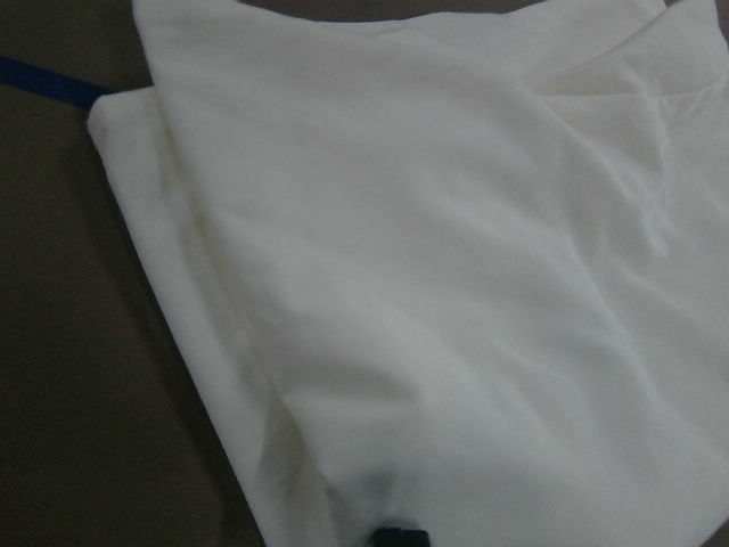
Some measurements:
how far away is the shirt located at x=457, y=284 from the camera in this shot 20.9cm
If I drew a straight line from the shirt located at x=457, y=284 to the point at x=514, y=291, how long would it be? 2.7cm
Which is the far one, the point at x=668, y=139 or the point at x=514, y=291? the point at x=668, y=139
